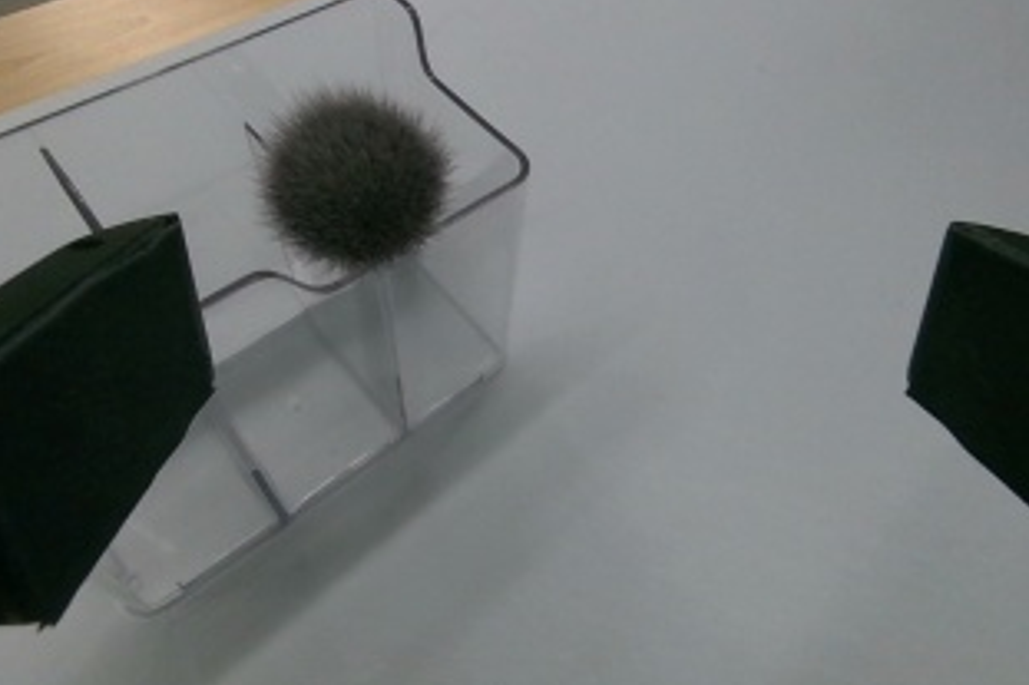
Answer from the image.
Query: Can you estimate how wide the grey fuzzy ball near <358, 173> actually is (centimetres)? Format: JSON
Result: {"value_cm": 2.7}
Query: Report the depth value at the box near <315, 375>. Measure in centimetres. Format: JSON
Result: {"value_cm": 17.5}
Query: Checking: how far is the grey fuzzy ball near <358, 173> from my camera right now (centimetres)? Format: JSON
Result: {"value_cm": 10.1}
